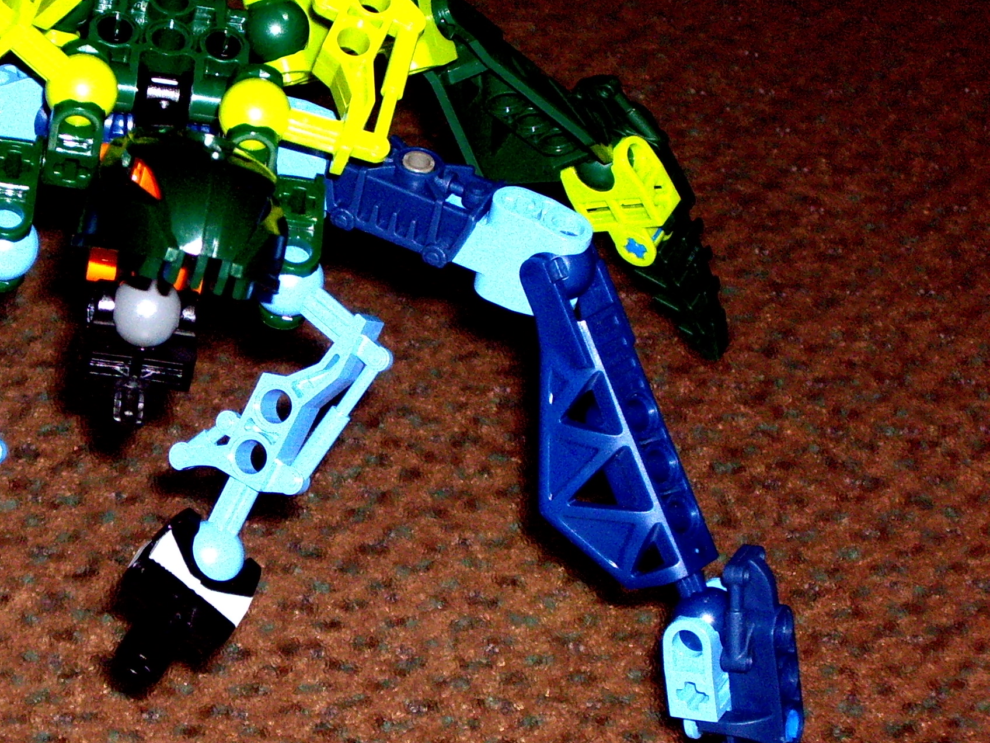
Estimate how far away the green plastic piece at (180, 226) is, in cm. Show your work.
Edges: (83, 219), (280, 218)
Actual size ≈ 2.8 cm
Size in the image = √((280 − 83)² + (219 − 218)²) = 197 px
Focal length ≈ 4460 px
Depth = focal length × actual size ÷ size in the image = 4460 × 2.8 ÷ 197 = 63.4 cm
